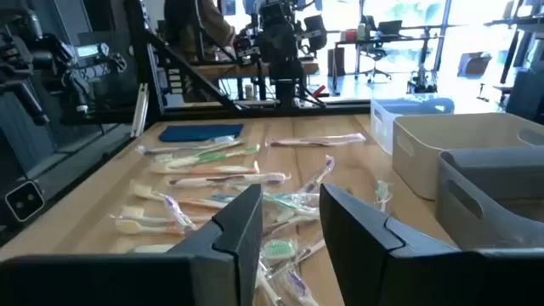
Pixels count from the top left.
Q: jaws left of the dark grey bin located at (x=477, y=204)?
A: Yes
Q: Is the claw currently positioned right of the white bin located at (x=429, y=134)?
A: No
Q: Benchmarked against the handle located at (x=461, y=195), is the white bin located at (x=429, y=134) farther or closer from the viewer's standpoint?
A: farther
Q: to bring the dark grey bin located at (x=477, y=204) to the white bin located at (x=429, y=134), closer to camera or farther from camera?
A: farther
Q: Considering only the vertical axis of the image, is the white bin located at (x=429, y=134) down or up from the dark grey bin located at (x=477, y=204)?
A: up
